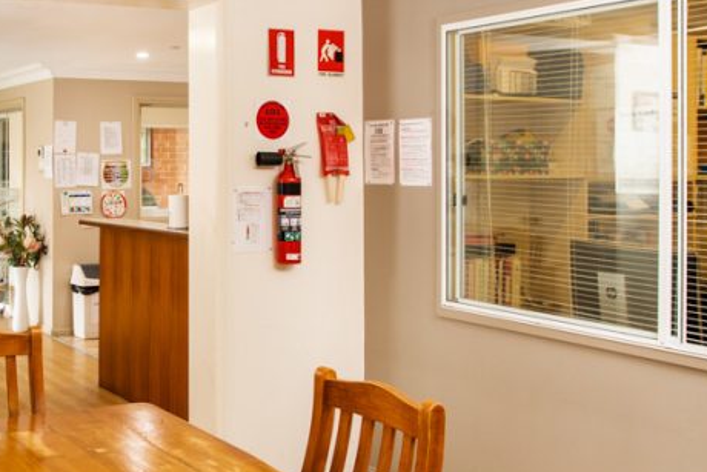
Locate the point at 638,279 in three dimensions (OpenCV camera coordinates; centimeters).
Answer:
(91, 15, 366)

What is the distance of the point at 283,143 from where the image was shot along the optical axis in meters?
4.47

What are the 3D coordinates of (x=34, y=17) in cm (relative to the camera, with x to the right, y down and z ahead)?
(-190, -131, 631)

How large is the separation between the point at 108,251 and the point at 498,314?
10.9ft

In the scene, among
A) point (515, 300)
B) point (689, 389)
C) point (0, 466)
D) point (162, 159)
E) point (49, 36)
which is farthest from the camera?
point (162, 159)

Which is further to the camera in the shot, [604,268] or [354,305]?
[354,305]

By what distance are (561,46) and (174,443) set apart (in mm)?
2155

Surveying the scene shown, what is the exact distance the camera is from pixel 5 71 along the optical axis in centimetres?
941

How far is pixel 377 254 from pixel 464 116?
28.1 inches

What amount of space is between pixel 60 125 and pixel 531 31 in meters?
5.78

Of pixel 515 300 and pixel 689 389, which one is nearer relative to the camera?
pixel 689 389

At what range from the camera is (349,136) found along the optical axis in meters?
4.61

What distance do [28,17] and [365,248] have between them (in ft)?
9.48

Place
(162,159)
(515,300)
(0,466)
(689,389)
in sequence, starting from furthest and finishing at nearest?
(162,159)
(515,300)
(689,389)
(0,466)

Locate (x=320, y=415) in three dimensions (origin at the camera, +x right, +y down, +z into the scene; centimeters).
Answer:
(-7, 40, 238)

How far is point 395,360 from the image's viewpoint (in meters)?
4.61

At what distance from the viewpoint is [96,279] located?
8.75 metres

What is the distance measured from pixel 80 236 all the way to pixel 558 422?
6.10 meters

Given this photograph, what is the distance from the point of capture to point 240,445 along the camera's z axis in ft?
14.3

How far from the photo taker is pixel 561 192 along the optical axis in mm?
3973

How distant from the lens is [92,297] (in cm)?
870

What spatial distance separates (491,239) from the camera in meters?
4.26
